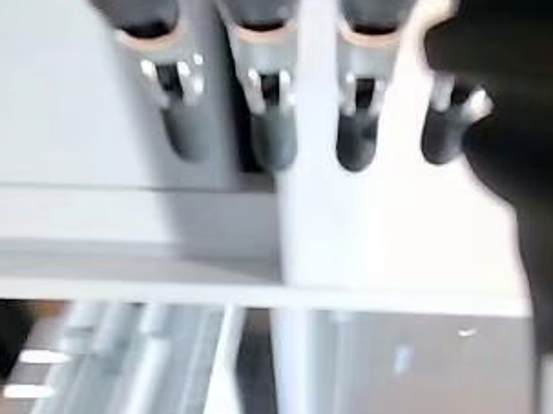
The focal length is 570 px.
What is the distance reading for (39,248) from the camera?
419 millimetres

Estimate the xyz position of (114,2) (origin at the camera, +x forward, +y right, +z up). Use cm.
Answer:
(9.8, -2.4, 3.0)

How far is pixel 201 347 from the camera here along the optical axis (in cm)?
46.0

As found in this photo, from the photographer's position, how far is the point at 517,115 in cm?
6.8

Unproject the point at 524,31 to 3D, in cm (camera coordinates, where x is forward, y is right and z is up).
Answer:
(6.1, 2.5, 1.7)

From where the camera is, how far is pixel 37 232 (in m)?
0.414

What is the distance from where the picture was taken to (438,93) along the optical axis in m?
0.145

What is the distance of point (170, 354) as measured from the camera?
1.535 ft

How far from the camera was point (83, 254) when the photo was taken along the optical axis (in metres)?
0.416

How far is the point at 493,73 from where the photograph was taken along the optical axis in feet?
0.217

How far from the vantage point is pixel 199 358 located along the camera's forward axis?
45.0 centimetres

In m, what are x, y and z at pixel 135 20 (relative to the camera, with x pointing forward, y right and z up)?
(0.106, -0.022, 0.029)
